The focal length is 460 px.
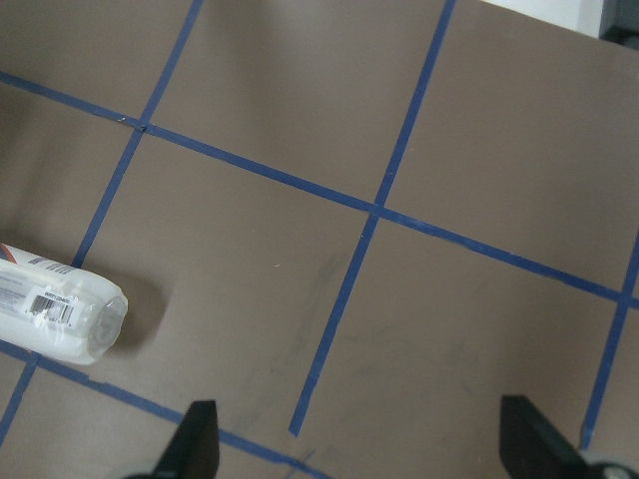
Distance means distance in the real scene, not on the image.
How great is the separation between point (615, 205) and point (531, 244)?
0.288 ft

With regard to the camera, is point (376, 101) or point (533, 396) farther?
point (376, 101)

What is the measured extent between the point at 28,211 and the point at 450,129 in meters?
0.411

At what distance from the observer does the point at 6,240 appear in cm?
43.9

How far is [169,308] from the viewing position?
0.425 metres

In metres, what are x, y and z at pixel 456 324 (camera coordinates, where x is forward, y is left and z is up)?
(0.415, -0.122, -0.075)

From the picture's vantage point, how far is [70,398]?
41.5 centimetres

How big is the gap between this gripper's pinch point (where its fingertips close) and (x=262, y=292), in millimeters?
272

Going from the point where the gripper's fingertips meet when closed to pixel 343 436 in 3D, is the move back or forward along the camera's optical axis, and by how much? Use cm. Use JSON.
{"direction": "forward", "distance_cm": 24.3}

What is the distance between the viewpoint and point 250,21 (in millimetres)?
464

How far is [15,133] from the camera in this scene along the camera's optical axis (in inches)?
17.85

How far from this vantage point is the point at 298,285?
0.424m

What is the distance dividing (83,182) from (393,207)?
29.7 cm

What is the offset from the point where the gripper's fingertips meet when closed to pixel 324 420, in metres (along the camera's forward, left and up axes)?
(0.245, 0.008, -0.099)

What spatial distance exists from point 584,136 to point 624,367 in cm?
21.4

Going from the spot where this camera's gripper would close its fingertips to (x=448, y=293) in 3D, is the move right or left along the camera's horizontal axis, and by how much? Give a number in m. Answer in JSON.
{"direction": "right", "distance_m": 0.103}

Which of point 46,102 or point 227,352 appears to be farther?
point 46,102

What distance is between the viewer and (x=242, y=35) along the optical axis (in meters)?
0.462

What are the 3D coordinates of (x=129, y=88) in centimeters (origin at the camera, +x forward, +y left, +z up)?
(45.7, 18.9, 15.1)

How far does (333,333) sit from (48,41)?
0.409 m

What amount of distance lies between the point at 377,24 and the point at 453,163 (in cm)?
15.9

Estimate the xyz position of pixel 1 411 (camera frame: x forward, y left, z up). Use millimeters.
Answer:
(415, 288, -154)

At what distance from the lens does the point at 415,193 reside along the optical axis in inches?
17.08

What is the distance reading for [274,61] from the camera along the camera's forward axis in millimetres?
457

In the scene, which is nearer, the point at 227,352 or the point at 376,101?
the point at 227,352
